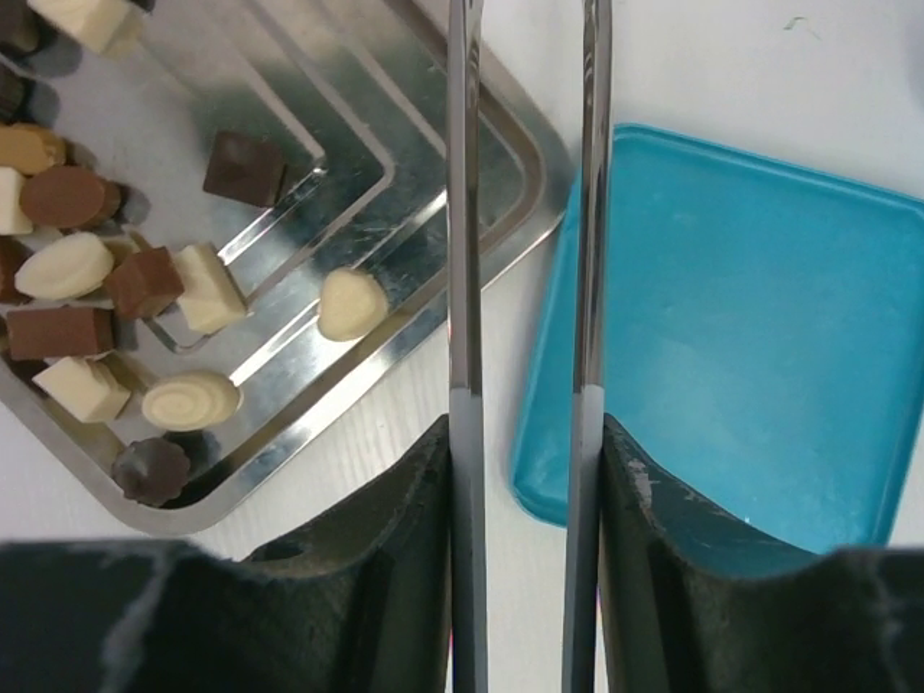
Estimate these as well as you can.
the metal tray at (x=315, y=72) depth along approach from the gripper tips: 19.1 cm
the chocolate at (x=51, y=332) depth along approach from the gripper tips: 9.0 cm
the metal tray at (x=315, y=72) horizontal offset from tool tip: Left 9.5 cm
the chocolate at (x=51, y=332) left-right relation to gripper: Left
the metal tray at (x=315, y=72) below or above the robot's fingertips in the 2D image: Above
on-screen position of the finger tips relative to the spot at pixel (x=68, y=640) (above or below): Above
